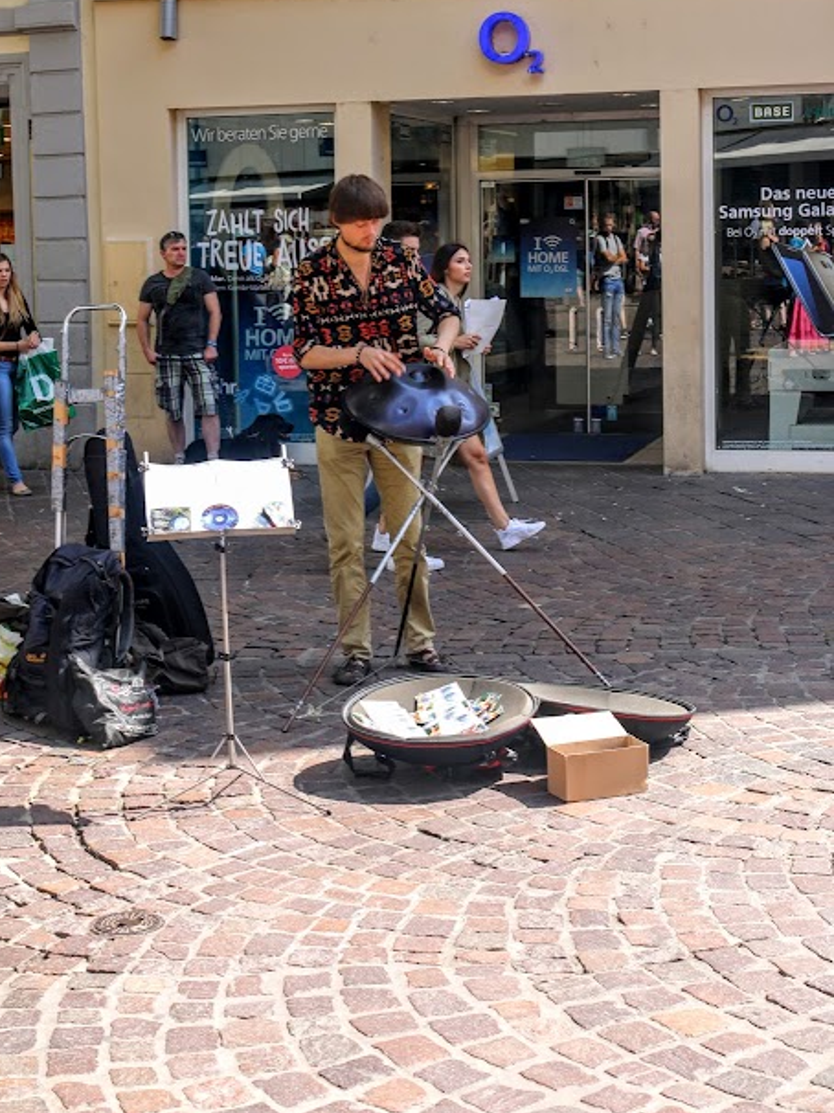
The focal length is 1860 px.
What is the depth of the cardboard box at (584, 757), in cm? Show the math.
Edge pixels: (545, 757), (649, 757)
Real span ≈ 33.3 cm
Span in pixels = 649 - 545 = 104 px
Depth = focal length · real span / span in pixels = 1860 · 33.3 / 104 = 595.6 cm
